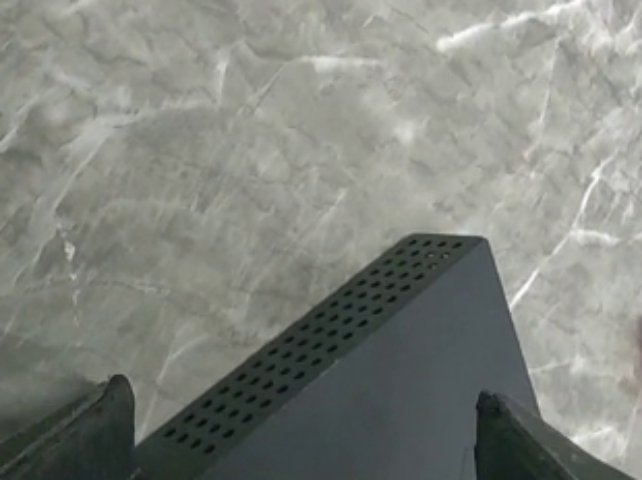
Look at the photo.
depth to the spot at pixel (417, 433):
181 mm
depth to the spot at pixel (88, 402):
130 mm
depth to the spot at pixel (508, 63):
241 mm
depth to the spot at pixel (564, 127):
260 mm
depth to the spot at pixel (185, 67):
172 mm
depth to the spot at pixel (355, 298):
189 mm
